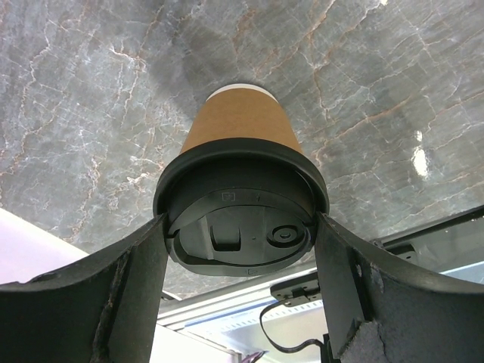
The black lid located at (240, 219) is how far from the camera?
5.3 in.
